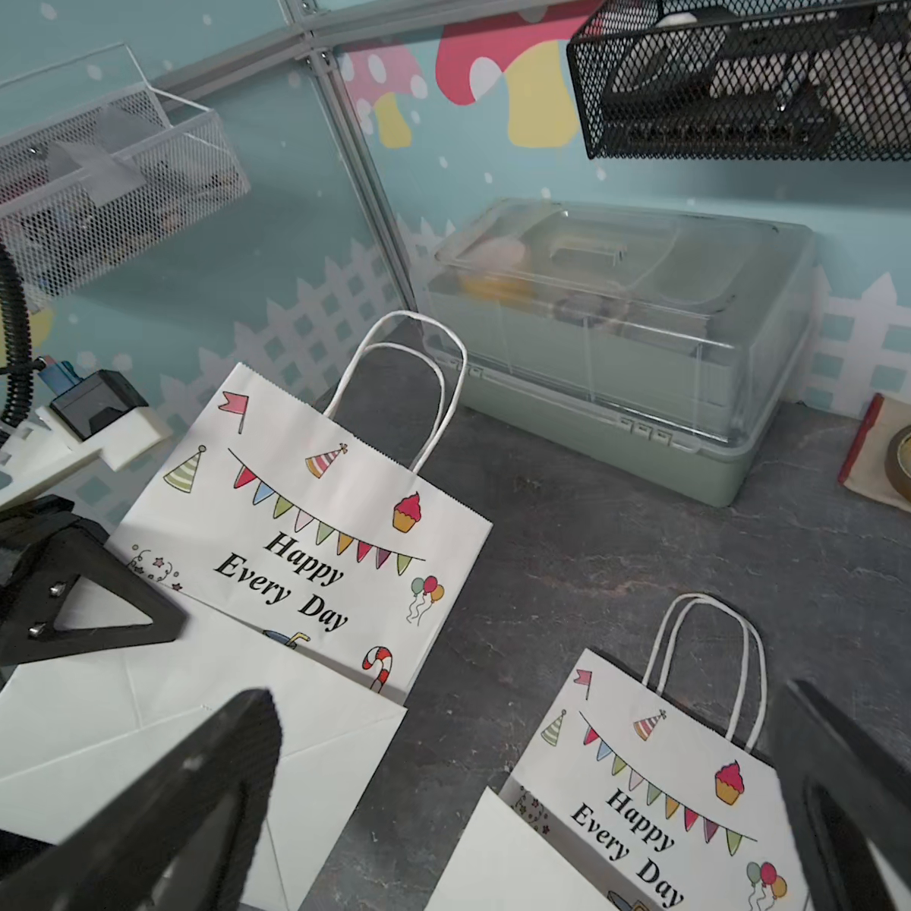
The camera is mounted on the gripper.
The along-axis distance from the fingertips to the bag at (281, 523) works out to 20.4 centimeters.
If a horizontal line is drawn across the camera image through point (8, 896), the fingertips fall above it.
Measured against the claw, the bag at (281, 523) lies left.
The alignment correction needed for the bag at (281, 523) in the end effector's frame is 15.4 centimeters left and 10.0 centimeters down.
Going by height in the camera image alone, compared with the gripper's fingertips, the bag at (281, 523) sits higher.
